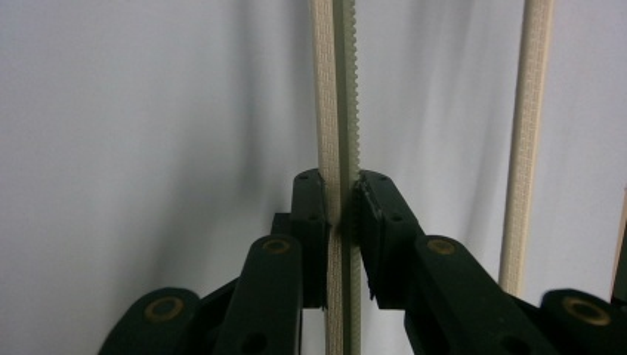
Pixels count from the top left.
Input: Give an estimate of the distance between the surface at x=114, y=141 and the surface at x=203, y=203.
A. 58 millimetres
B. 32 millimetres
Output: B.
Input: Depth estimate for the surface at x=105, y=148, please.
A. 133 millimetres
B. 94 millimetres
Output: B.
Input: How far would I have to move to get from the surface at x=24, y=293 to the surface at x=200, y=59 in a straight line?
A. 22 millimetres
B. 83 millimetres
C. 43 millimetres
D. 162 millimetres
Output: B.
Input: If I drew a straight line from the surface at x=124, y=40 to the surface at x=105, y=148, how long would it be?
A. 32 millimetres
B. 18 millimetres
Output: A.
